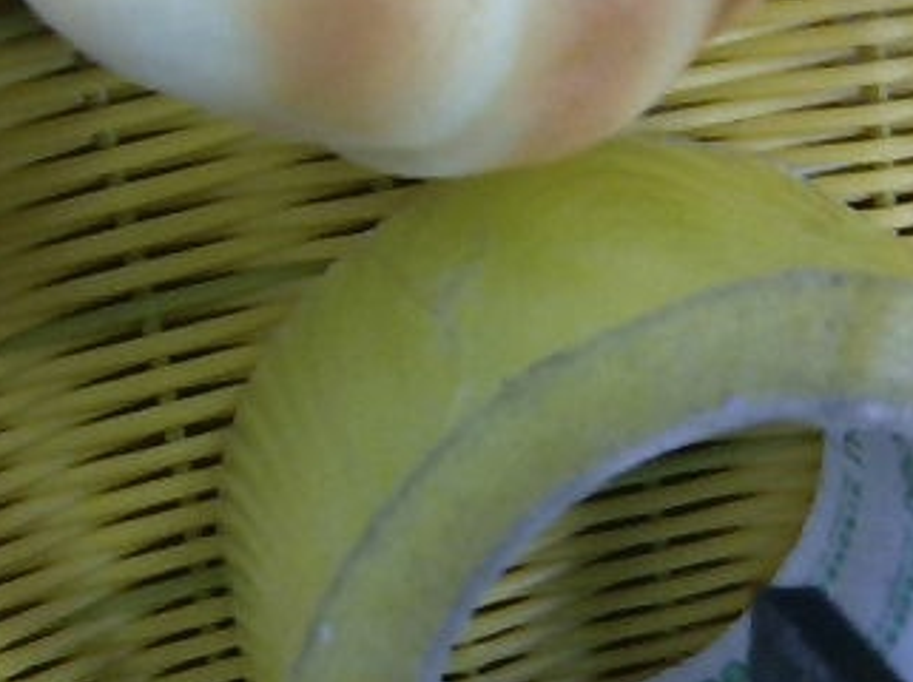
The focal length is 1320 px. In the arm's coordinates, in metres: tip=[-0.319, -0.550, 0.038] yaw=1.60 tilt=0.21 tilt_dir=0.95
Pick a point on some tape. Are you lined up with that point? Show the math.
Tape: pixel (536, 333)
Spot straight below the gripper: (359, 626)
Offset right in the image ≈ 0.017 m
Offset up in the image ≈ 0.042 m
Image right, in the arm's axes = (cos(yaw), sin(yaw)) = (cos(1.60), sin(1.60)) = (-0.029, 1.000)
Image up, in the arm's axes = (-sin(yaw), cos(yaw)) = (-1.000, -0.029)
Move = offset right · image right + offset up · image up = 0.017 · (-0.029, 1.000) + 0.042 · (-1.000, -0.029) = (-0.042, 0.016) m
Goal = tip + move = (-0.319, -0.550) + (-0.042, 0.016) = (-0.361, -0.534) m
Length of the move = √((-0.042)² + 0.016²) = 0.045 m
Lined up (within 0.02 m)? 0.045 ≥ 0.02, so no
